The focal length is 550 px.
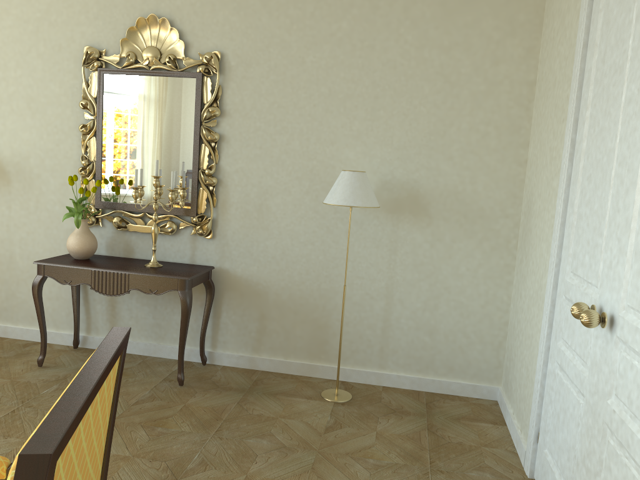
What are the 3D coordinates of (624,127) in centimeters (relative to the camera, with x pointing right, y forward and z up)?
(115, 209, 43)

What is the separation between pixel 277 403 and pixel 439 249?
1.54m

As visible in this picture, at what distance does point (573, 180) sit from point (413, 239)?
1404 millimetres

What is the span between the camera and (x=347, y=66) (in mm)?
3884

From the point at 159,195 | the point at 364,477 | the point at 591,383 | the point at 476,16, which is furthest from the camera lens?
the point at 159,195

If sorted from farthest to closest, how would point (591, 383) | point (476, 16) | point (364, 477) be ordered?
1. point (476, 16)
2. point (364, 477)
3. point (591, 383)

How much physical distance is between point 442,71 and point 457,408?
2.30 m

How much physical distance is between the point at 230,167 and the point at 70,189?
4.31 ft

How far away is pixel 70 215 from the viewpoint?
397cm

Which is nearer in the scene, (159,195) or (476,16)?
(476,16)

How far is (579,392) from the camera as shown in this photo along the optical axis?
7.75 feet

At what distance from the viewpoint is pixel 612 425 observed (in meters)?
1.96

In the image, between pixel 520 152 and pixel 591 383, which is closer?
pixel 591 383

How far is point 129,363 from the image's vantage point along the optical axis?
4172mm

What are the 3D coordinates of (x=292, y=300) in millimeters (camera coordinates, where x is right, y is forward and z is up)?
(-203, 4138, -455)

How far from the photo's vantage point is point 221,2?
13.0ft

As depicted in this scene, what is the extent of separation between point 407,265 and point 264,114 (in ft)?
4.92

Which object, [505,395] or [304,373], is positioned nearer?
[505,395]

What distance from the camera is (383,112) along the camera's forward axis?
3879 mm

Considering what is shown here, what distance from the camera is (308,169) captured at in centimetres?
401

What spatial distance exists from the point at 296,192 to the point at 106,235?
1551mm

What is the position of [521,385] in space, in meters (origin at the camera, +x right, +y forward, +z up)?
(1.22, 3.34, -0.88)

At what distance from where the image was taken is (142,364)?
4166 millimetres
